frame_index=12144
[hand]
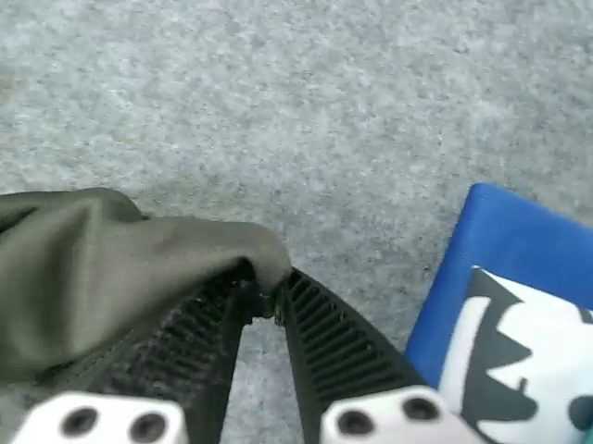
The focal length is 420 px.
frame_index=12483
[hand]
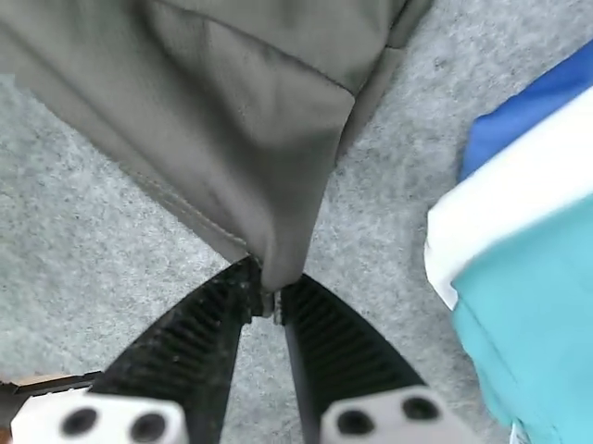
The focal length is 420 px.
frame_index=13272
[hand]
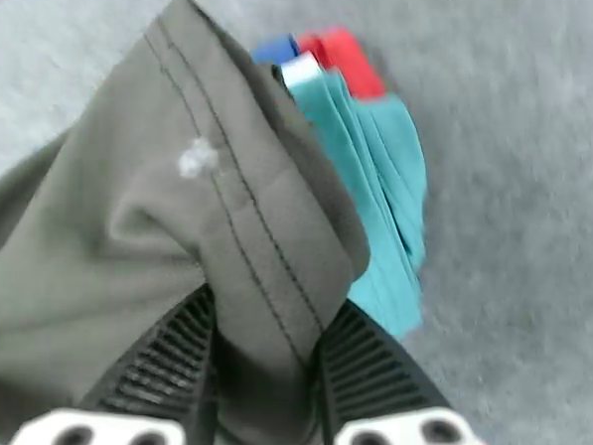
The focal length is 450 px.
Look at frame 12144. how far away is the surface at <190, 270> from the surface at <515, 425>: Around 9.4 cm.
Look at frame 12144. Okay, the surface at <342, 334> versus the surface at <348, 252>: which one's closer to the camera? Should be the surface at <342, 334>.
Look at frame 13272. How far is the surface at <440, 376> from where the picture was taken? Maybe 26.7 cm.
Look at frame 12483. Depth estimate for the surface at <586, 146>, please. It's about 13.7 cm away.
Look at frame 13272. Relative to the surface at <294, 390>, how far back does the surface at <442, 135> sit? 15.0 cm more distance.
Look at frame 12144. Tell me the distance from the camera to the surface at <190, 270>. 12.4 cm.
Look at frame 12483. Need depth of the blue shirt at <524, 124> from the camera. Roughly 15.3 cm.
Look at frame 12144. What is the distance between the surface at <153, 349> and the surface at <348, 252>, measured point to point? roughly 8.2 cm
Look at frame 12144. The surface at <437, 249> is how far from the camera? 15.3 cm, roughly.
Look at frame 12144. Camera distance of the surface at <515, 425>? Maybe 10.4 cm.
